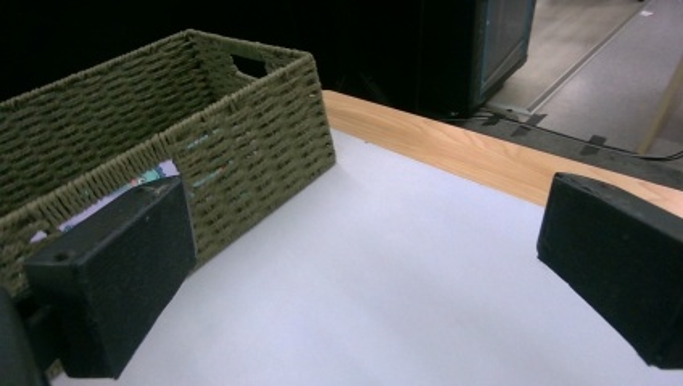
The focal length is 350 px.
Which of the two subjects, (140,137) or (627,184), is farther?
(140,137)

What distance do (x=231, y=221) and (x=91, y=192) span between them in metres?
0.111

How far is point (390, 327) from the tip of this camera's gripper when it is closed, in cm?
15.2

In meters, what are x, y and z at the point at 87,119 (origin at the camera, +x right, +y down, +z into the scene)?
(-0.304, -0.088, 0.417)

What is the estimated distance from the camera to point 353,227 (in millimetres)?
311

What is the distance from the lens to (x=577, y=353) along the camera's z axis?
0.205 m

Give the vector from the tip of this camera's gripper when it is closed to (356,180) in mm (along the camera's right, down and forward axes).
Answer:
(7, -19, 246)

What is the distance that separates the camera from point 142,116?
1.511 ft

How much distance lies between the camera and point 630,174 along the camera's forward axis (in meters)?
1.229

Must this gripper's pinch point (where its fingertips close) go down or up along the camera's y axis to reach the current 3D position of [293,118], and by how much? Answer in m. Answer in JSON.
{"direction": "up", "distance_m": 0.075}

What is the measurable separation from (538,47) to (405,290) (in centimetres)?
237.7

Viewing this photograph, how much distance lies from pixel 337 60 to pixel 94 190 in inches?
53.52

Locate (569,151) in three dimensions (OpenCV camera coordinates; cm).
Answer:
(90.2, -16.2, 137.5)

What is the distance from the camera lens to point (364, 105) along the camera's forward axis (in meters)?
0.519

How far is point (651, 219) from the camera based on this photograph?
6.6 cm

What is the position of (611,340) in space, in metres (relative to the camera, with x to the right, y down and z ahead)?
(0.161, 0.088, 0.207)

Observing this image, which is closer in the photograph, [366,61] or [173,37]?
[173,37]

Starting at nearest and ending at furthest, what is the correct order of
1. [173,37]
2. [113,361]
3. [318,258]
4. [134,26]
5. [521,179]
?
[113,361]
[318,258]
[521,179]
[173,37]
[134,26]

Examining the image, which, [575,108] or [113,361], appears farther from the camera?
[575,108]

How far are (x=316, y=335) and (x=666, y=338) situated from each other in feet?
0.682

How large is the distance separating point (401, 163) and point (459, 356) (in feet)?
0.666

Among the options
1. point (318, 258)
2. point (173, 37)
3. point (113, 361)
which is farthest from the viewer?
point (173, 37)

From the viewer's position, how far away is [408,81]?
1379mm

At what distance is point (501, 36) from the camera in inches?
59.24

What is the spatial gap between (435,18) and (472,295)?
134.8 cm

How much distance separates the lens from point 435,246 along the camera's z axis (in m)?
0.280

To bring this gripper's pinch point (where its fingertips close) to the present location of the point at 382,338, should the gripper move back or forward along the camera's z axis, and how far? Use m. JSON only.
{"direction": "forward", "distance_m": 0.120}
